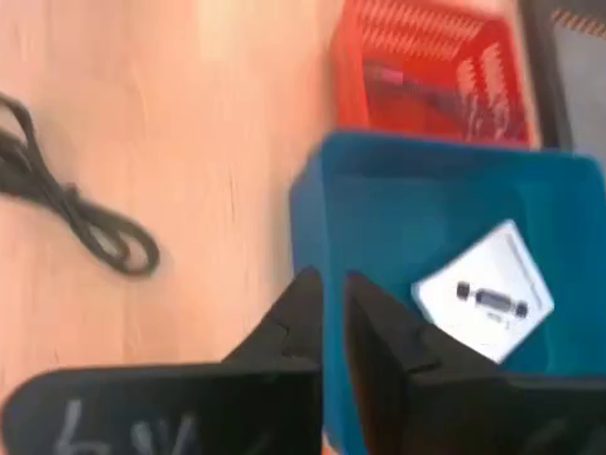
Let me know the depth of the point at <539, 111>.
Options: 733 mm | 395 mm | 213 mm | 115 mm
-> 395 mm
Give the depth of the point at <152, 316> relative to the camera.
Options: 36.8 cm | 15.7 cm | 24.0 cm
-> 24.0 cm
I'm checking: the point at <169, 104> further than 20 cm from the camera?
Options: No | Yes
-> Yes
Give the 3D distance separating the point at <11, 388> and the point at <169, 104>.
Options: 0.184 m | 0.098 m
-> 0.184 m
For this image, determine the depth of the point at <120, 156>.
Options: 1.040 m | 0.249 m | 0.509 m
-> 0.249 m
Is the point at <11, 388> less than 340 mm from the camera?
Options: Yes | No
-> Yes
